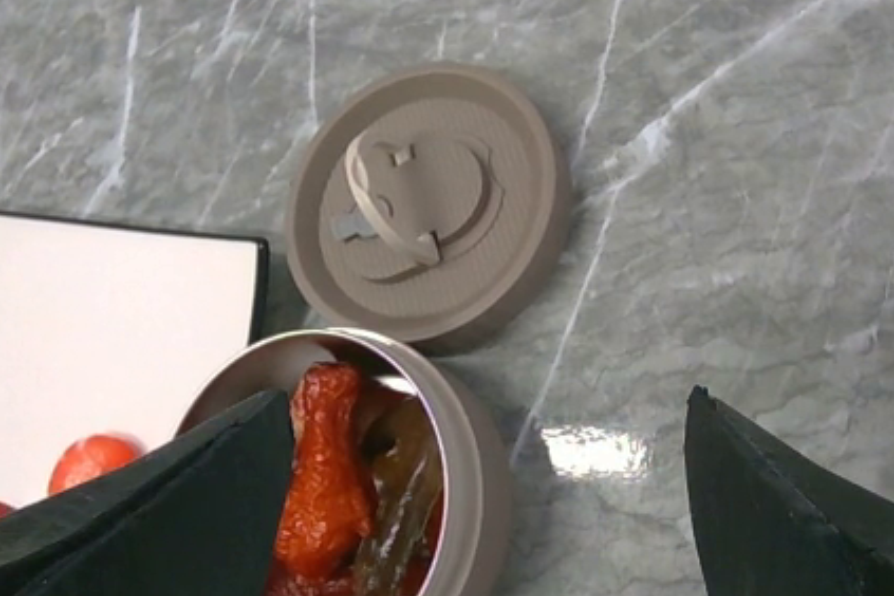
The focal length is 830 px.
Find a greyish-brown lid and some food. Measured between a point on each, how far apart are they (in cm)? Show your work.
Greyish-brown lid: pixel (434, 189), depth ≈ 31.7 cm
Food: pixel (100, 453), depth ≈ 33.7 cm
Difference across the image ≈ 17.3 cm
Depth difference = 33.7 - 31.7 = 2.0 cm
Total distance = sqrt(difference across the image^2 + depth difference^2) = sqrt(17.3^2 + 2.0^2) = 17.4 cm
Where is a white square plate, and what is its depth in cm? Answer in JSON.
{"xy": [47, 334], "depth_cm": 37.1}
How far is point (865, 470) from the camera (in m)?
0.256
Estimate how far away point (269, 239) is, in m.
0.360
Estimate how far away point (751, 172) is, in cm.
29.3
